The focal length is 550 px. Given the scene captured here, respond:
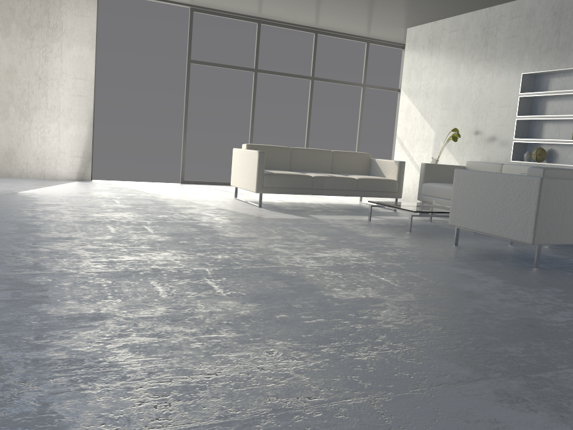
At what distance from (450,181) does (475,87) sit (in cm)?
126

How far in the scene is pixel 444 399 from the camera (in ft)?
5.02

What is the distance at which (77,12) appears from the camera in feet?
22.5

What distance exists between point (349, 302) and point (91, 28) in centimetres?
600

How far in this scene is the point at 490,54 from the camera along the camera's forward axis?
6518 millimetres

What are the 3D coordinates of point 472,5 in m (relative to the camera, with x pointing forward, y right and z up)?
(6.51, 2.23, 2.50)

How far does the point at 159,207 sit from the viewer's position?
5.09 m

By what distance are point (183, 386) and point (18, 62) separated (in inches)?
254

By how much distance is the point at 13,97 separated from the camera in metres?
6.71

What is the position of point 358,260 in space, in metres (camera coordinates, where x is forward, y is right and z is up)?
(3.36, 0.44, -0.28)

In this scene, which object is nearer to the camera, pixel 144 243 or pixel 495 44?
pixel 144 243

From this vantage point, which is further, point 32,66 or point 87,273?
point 32,66

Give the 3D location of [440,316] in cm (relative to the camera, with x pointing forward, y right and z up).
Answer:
(233, 65, -43)

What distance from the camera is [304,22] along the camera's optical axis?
810 cm

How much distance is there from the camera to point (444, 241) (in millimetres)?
4438

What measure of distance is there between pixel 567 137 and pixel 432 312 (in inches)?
171

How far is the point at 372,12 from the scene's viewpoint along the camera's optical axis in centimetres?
722

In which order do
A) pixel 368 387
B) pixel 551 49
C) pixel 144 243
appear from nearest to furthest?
pixel 368 387
pixel 144 243
pixel 551 49

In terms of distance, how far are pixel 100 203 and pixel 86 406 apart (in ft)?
13.1

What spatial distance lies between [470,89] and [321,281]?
4.94 metres

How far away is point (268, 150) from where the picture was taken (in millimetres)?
6316

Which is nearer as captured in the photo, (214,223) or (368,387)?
(368,387)

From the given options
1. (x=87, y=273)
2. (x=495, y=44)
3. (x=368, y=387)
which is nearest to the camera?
(x=368, y=387)
